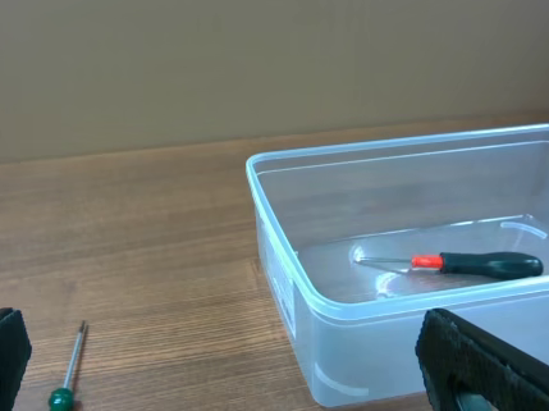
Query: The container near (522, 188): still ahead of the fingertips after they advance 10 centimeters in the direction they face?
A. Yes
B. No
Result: A
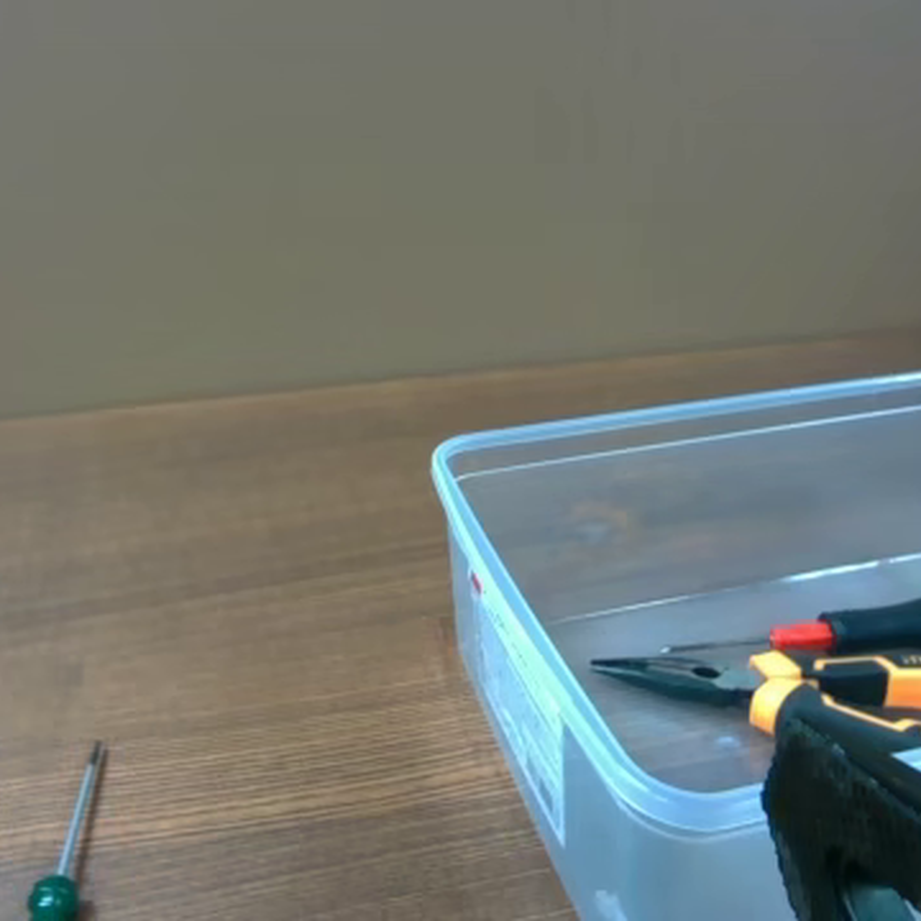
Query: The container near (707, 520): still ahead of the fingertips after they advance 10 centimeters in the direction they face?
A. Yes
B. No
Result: A
